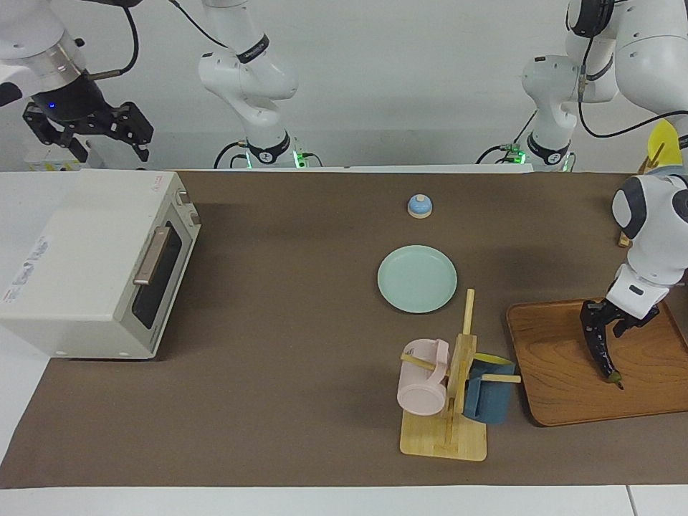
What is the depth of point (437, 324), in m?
0.97
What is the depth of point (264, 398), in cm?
87.6
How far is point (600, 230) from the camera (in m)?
1.14
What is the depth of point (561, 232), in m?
1.13
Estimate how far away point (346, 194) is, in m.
1.20
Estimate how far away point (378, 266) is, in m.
1.05
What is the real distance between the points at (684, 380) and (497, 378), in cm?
50.0
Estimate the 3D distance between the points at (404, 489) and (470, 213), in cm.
67.6
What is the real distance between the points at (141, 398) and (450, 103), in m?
1.46
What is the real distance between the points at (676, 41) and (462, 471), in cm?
80.1
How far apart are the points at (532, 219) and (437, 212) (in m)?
0.25
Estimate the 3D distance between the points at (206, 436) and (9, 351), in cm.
47.7
